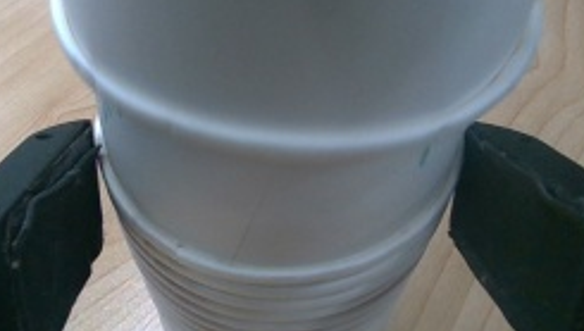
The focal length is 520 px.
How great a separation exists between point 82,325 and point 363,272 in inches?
5.11

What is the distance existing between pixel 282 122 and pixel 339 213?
19 mm

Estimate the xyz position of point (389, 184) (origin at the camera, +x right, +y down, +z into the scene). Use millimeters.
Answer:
(12, 2, 68)

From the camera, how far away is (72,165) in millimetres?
85

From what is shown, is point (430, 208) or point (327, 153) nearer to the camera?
point (327, 153)

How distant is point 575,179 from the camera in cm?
8.1

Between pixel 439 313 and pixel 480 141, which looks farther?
pixel 439 313

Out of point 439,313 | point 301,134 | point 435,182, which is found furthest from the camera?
point 439,313

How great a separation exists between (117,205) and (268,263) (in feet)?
0.090

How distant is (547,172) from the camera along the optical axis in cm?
8.3

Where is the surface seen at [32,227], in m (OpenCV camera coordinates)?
(-0.037, 0.009, 0.071)

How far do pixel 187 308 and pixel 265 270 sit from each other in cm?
2.4

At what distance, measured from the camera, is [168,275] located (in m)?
0.083

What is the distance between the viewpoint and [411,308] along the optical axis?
0.600 feet

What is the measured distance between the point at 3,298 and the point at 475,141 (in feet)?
0.258

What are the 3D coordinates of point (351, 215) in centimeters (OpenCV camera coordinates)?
(0.8, 0.7, 6.9)

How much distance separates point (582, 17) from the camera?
285 millimetres

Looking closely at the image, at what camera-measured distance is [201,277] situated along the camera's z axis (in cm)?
7.8

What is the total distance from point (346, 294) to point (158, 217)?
0.106ft

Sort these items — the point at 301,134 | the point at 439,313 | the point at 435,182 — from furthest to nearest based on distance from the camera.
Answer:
the point at 439,313 → the point at 435,182 → the point at 301,134

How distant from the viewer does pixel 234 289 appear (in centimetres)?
7.8

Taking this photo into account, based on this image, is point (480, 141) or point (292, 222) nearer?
point (292, 222)

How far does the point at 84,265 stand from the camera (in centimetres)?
9.0
